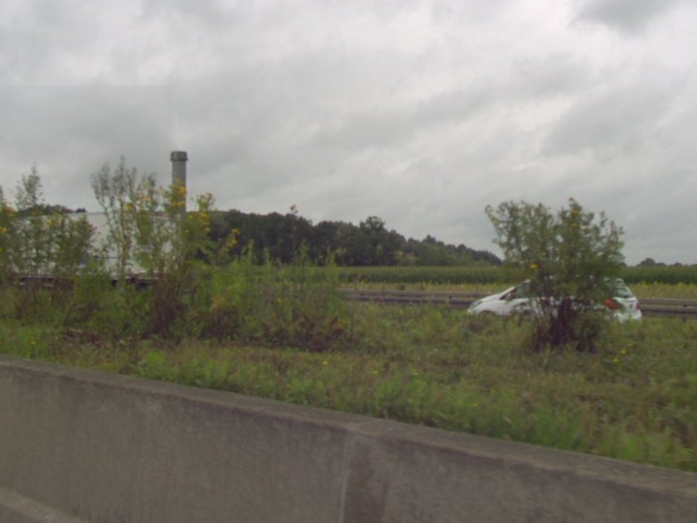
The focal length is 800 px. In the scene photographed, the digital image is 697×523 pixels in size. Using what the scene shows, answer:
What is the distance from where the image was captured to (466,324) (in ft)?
18.8

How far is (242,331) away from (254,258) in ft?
2.05

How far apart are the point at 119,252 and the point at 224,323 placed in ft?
4.04

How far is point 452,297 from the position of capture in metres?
5.38

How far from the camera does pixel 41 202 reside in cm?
833

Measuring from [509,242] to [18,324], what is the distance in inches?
204

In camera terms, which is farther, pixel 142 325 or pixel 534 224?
pixel 142 325

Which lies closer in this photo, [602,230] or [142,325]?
[602,230]

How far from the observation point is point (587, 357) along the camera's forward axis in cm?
438

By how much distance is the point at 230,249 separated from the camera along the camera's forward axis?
6582 millimetres

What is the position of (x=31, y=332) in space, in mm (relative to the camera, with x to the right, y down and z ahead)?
(-2498, 541, 6443)

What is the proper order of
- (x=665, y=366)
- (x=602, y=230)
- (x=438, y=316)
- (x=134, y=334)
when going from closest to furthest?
(x=665, y=366) < (x=602, y=230) < (x=438, y=316) < (x=134, y=334)

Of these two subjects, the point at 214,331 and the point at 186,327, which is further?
the point at 186,327

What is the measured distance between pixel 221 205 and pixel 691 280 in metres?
80.1

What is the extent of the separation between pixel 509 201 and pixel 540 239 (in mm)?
310

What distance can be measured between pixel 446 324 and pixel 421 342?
326 mm

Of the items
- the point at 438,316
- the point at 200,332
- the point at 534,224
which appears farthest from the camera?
the point at 200,332

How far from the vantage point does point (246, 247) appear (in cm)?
681

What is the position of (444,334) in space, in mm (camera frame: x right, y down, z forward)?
(638, 470, 5291)

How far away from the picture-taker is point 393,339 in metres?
5.50

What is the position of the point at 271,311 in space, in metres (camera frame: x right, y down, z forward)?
(-0.56, 0.35, 5.89)

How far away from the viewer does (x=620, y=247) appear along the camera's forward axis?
4.43m

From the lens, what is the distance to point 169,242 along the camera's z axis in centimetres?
675
